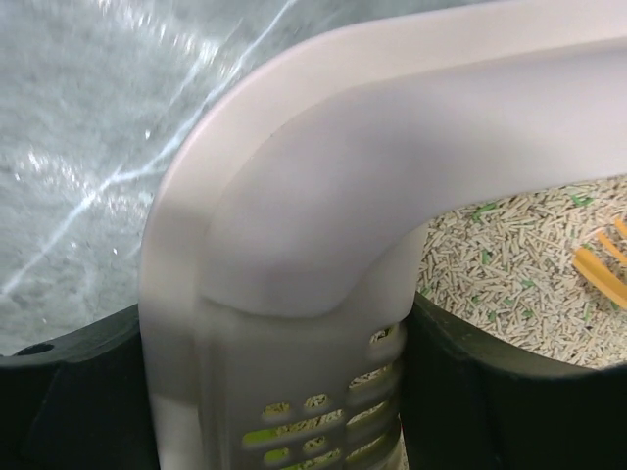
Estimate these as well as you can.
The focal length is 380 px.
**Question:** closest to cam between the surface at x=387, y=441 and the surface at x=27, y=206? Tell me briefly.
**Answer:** Looks like the surface at x=387, y=441.

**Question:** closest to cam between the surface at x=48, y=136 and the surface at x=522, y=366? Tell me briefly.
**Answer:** Looks like the surface at x=522, y=366.

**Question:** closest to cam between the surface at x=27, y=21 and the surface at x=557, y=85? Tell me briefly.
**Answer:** Looks like the surface at x=557, y=85.

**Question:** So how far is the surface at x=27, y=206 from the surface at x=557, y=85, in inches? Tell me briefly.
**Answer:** They're about 7.9 in apart.

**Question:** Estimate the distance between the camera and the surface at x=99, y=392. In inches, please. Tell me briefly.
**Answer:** 2.9 in, roughly.

